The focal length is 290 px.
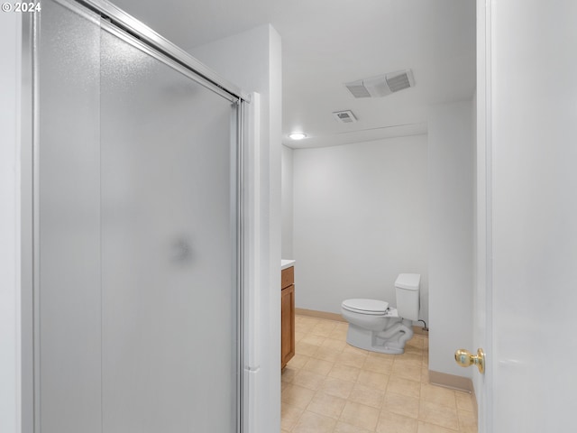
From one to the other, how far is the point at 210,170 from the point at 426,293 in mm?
3200

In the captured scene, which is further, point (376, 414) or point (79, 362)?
point (376, 414)

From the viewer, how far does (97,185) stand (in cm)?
78

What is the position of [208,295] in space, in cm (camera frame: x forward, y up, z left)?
(121, -33, 33)

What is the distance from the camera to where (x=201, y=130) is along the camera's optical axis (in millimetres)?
1178

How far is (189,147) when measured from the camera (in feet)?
3.65

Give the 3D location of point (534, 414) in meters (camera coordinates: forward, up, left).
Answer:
(0.49, -0.33, -0.41)

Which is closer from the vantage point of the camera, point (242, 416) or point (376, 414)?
point (242, 416)

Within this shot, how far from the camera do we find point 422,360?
2.91m

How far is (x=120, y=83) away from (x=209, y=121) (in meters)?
0.41

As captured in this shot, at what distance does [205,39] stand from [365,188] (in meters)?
2.75

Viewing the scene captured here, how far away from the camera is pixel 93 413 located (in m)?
0.78

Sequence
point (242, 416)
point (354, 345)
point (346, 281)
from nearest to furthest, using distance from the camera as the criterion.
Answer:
1. point (242, 416)
2. point (354, 345)
3. point (346, 281)

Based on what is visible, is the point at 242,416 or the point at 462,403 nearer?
the point at 242,416

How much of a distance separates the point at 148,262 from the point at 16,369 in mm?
391

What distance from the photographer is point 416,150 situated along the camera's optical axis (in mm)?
3586

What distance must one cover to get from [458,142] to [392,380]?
6.86ft

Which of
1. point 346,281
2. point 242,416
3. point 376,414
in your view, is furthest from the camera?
point 346,281

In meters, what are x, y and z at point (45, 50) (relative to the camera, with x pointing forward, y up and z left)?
(0.67, 0.38, 0.56)

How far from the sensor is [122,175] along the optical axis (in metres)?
0.86

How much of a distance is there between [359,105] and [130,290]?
237 cm

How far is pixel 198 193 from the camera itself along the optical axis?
1153mm

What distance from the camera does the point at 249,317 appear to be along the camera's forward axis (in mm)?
1451
